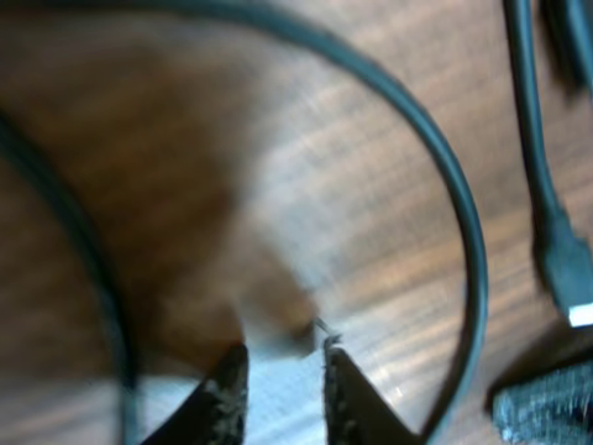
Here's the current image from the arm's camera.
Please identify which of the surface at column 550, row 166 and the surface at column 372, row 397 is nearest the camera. The surface at column 372, row 397.
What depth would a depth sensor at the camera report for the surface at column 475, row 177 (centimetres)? Roughly 10.2 cm.
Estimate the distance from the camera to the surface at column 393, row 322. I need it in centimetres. Roughly 10.9 cm.
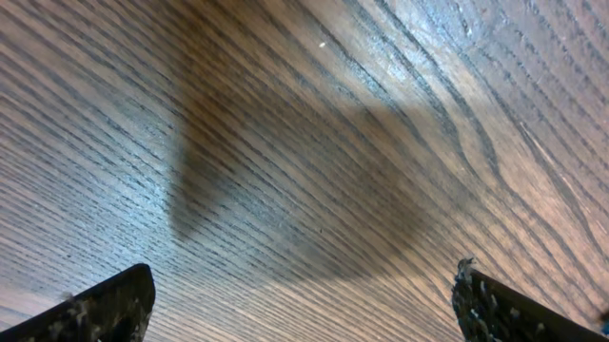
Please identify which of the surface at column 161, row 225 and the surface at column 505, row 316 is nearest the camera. The surface at column 505, row 316.
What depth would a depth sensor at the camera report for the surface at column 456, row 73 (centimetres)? Roughly 8.6 cm.
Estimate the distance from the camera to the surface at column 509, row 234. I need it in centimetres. Roughly 11.5 cm.
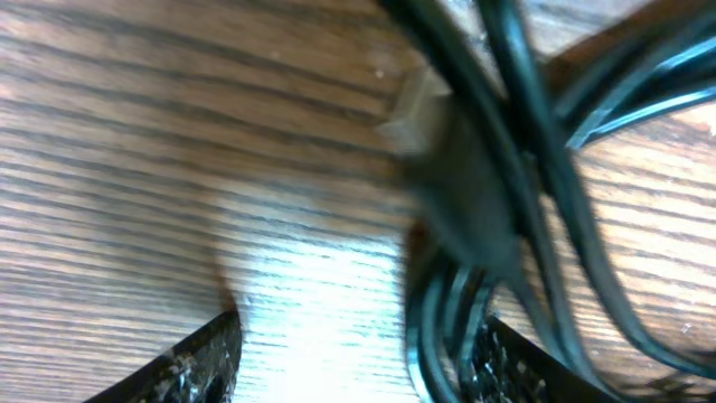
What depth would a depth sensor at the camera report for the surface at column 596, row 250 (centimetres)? Roughly 8.5 cm.
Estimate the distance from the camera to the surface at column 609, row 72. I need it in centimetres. Roughly 6.5 cm.
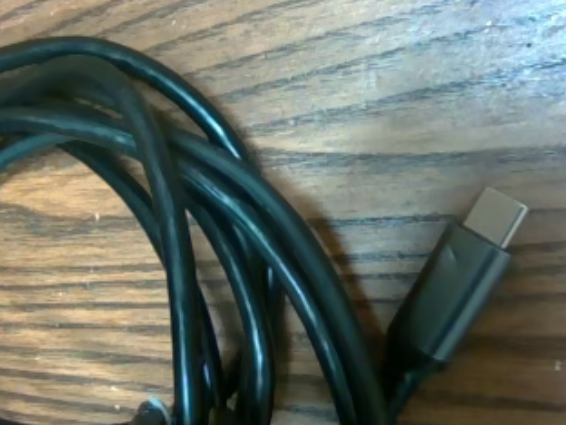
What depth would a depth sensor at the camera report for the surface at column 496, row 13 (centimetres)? Roughly 10.2 cm.
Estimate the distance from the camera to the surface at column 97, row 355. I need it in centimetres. Roughly 12.6 cm.
